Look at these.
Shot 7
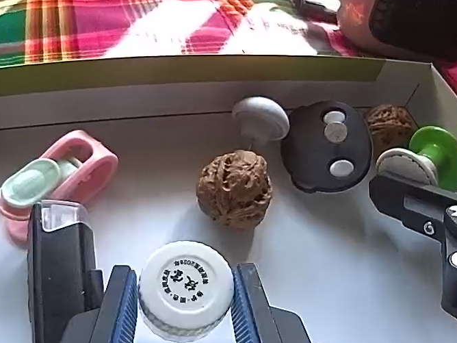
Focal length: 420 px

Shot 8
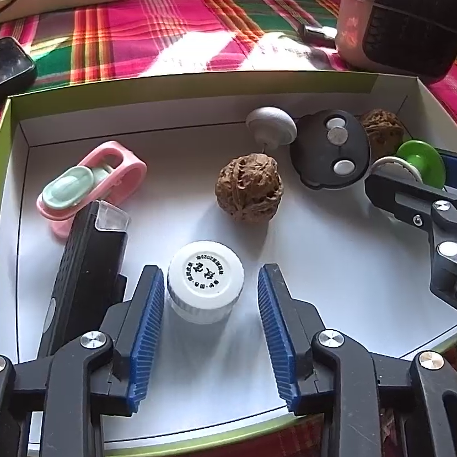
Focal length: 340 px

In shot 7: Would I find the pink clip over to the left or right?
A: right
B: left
B: left
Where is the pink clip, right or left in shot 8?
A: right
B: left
B: left
